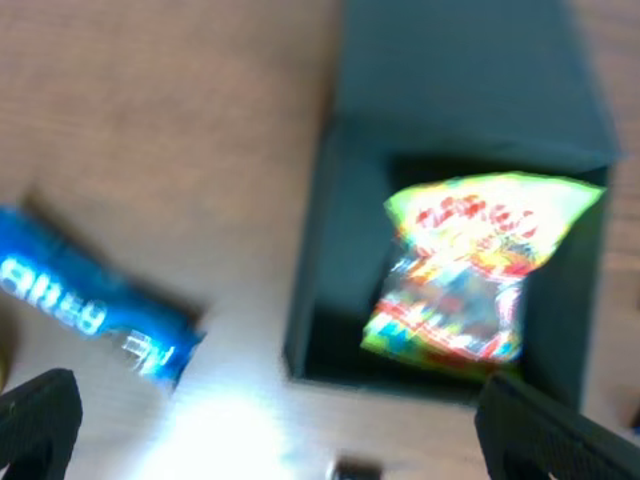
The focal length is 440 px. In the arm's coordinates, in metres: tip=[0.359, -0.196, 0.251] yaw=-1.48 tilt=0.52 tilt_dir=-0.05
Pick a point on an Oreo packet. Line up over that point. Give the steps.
Oreo packet: at (39, 267)
Where the gripper would land: (249, 299)
Gap right in the picture ~ -0.149 m
Gap up in the picture ~ 0.026 m
Picture right, in the arm's axes = (cos(yaw), sin(yaw)) = (cos(-1.48), sin(-1.48)) = (0.091, -0.996)
Picture up, in the arm's axes = (-sin(yaw), cos(yaw)) = (0.996, 0.091)
Move = gap right * picture right + gap up * picture up = -0.149 * (0.091, -0.996) + 0.026 * (0.996, 0.091) = (0.012, 0.151) m
New position = tip + move = (0.359, -0.196) + (0.012, 0.151) = (0.371, -0.045) m
Distance to move = sqrt(0.012**2 + 0.151**2) = 0.151 m
Lined up to begin with (within 0.02 m)? 0.151 >= 0.02, so no
